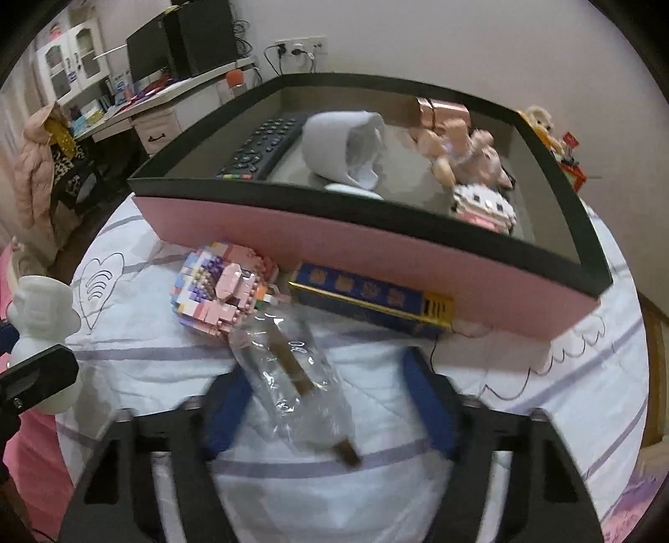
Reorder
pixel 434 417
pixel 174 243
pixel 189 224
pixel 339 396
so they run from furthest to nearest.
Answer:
pixel 174 243 → pixel 189 224 → pixel 339 396 → pixel 434 417

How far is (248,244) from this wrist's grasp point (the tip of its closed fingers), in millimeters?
74

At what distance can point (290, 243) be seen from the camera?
0.119m

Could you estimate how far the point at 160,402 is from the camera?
4.07 inches

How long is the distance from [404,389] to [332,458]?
0.045 m

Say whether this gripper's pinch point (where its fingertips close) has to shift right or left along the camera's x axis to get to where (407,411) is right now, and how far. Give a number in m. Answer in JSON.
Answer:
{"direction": "right", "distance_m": 0.033}

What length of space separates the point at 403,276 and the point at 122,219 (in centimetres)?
25.4

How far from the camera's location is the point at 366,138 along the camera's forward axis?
0.153 meters

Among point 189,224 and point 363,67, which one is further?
point 363,67

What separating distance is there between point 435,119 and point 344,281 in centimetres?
19.0

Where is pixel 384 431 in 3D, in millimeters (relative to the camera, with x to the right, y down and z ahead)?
(24, 63, 97)

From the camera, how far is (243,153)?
19.3 cm

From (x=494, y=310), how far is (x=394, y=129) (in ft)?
0.714

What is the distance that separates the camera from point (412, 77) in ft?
2.412

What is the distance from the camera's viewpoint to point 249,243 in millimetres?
131

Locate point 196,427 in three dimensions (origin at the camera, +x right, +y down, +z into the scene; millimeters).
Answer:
(-41, 44, 63)

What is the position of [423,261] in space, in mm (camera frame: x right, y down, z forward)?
(38, -10, 100)

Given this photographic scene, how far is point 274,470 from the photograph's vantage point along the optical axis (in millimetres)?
89

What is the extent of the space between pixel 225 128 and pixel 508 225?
0.788 ft

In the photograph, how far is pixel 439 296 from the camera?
0.372 feet

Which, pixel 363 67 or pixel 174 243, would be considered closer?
pixel 174 243

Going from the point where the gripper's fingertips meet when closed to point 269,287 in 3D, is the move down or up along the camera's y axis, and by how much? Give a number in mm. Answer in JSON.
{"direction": "up", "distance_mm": 36}

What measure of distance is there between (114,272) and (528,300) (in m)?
0.268

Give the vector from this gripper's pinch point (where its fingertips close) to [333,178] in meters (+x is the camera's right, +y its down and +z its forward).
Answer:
(0.001, -0.112, 0.039)

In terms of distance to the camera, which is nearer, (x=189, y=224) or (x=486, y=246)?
(x=486, y=246)

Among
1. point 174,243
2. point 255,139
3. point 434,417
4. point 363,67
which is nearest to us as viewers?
point 434,417

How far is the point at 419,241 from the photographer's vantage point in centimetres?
9.3
